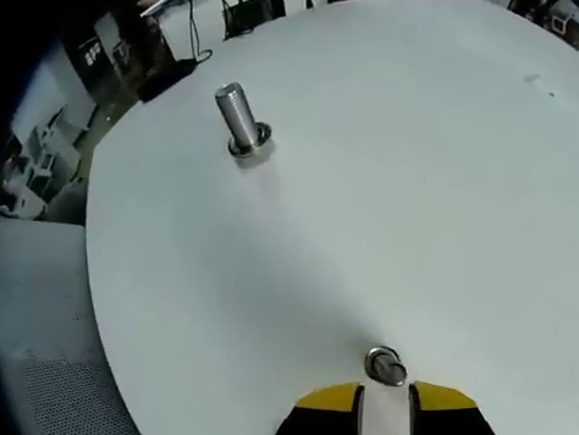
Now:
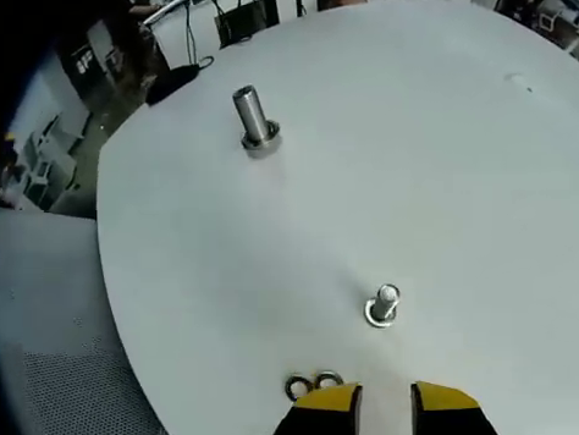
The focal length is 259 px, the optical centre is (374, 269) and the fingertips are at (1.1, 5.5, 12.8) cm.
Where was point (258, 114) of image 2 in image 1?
[245, 115]
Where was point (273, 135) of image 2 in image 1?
[264, 140]
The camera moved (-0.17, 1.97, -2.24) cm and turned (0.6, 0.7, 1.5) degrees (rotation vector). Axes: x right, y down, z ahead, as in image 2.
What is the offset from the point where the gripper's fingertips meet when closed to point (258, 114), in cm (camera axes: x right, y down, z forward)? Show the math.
In image 1: (245, 115)
Lens distortion: too large to triangulate
Depth ≈ 16.2 cm
Right of the camera ≈ -9.1 cm
Down from the camera ≈ -12.3 cm
From the fingertips = (right, down, depth) - fingertips = (-9.1, -12.3, 16.2) - (1.1, 5.5, 12.8) = (-10.2, -17.8, 3.4) cm
Between the fingers? no
